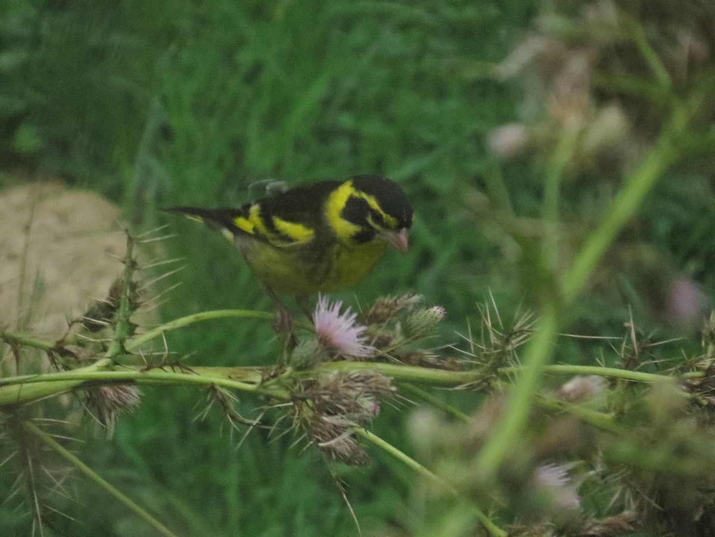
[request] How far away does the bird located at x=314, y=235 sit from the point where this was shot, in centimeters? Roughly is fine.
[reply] 60 cm
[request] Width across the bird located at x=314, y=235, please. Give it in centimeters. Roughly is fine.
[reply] 6 cm
